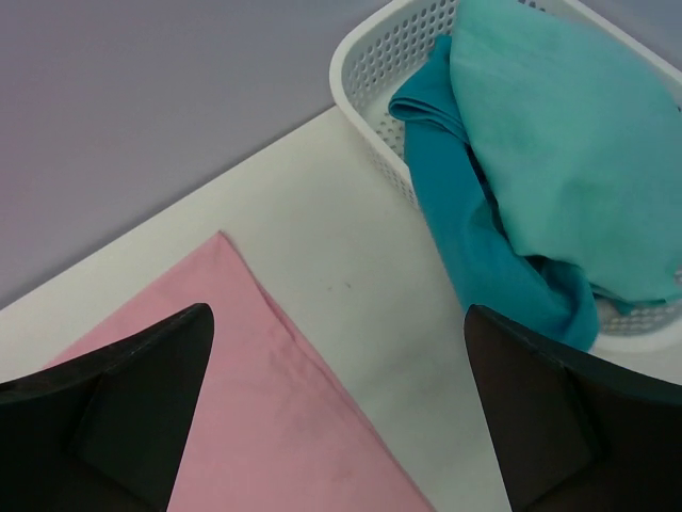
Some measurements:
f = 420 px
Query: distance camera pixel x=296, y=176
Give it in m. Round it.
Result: 0.42 m
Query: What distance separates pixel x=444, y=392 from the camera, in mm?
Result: 349 mm
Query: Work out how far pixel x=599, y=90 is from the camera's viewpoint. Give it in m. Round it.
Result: 0.30 m
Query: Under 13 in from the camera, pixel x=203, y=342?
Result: Yes
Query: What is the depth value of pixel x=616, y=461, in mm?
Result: 66 mm
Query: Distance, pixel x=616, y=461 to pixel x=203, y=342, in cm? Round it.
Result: 12 cm
